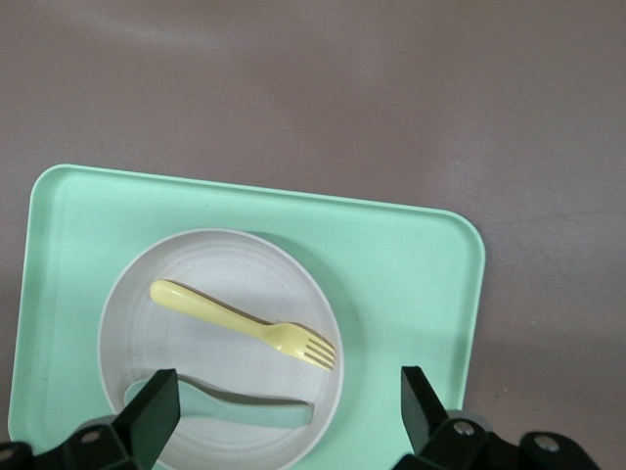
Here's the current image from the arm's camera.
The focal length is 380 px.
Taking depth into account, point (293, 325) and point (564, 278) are 8.1 inches apart.
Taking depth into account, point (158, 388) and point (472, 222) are 9.5 inches apart.
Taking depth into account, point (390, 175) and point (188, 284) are 7.3 inches apart.
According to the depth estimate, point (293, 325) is 11.6 inches from the camera.
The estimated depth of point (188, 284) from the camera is 12.2 inches.
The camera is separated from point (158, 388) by 5.2 inches.
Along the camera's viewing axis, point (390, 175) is 11.6 inches out.
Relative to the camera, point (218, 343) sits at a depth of 12.3 inches.
